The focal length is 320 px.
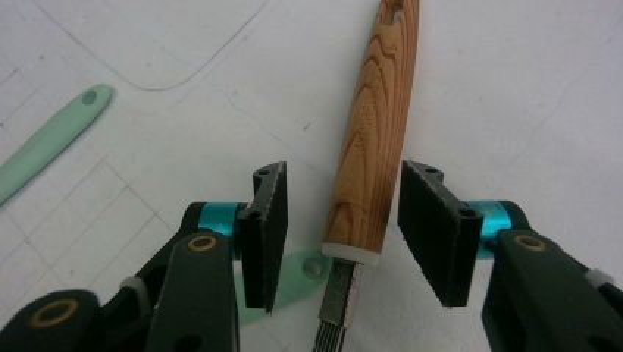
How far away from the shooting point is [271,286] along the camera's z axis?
0.08 meters

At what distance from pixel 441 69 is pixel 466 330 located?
4.11 inches

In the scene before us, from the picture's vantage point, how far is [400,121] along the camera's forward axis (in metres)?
0.12

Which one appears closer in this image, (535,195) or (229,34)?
(535,195)

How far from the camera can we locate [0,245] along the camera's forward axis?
0.469ft

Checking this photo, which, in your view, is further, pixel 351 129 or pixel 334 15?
pixel 334 15

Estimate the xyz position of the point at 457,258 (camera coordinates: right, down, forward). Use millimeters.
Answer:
(32, 18, 69)

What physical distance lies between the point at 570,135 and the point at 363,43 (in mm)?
92

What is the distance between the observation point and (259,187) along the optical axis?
8.5cm

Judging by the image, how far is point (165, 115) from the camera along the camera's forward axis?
0.488 ft

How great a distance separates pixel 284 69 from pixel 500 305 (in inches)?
4.82

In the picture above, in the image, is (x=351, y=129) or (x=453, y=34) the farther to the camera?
(x=453, y=34)

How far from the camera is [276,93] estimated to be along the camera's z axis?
0.473 feet

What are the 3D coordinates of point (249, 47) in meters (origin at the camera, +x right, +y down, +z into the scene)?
(-0.030, -0.061, 0.152)

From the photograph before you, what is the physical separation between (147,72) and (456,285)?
0.16 m

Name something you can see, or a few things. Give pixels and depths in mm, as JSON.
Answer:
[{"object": "wooden handle", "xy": [368, 147], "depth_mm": 110}]

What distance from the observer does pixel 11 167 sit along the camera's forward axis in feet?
0.47

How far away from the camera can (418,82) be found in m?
0.14
